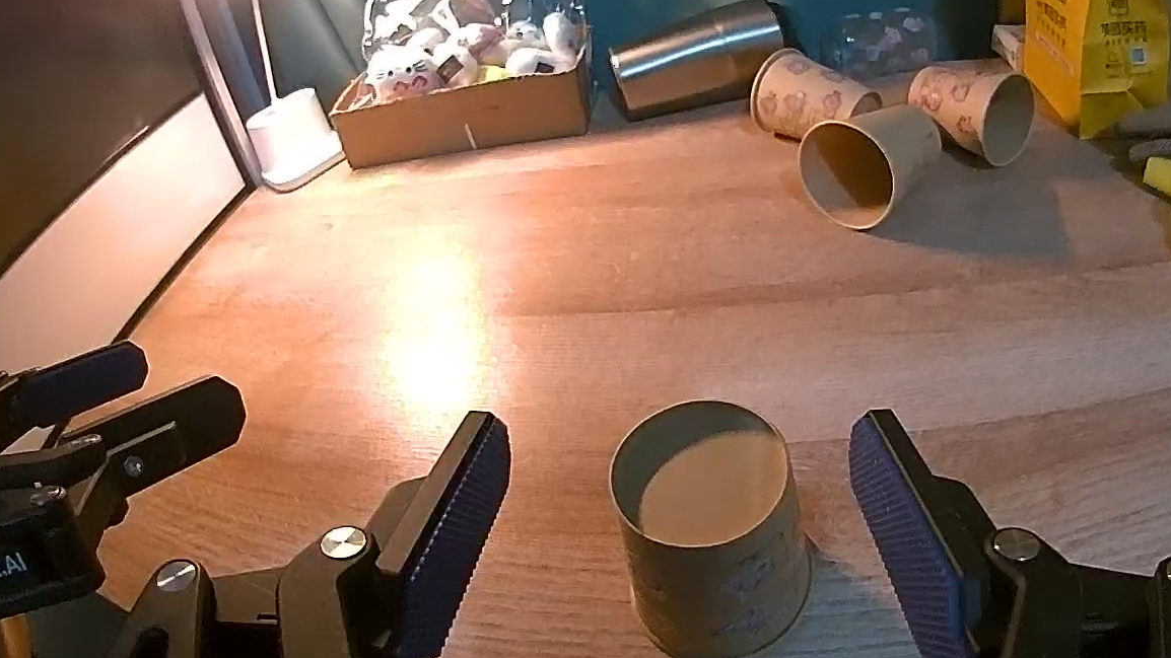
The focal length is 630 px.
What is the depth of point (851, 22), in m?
0.554
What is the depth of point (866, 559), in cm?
21.8
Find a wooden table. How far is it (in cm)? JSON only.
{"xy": [993, 321], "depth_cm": 30.5}
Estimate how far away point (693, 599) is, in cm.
16.7
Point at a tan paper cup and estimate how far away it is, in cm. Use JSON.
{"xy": [714, 534], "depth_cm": 15.8}
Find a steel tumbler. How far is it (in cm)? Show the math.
Position in the image: (694, 68)
Endpoints: (614, 88), (793, 34)
Size in the image = √((793 − 614)² + (88 − 34)²) = 187 px
True size ≈ 16.5 cm
Distance from the camera = focal length × true size / size in the image = 630 × 16.5 / 187 = 55.6 cm
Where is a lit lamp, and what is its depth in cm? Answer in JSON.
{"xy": [283, 139], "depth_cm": 56.4}
